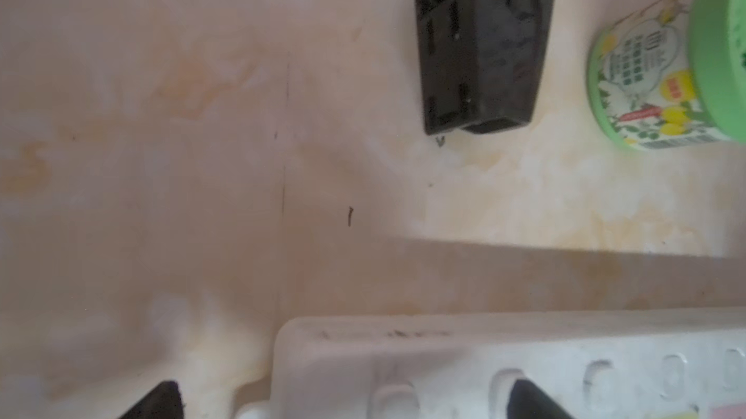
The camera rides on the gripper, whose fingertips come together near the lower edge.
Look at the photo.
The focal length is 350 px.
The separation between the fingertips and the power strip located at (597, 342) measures 10.3 cm.
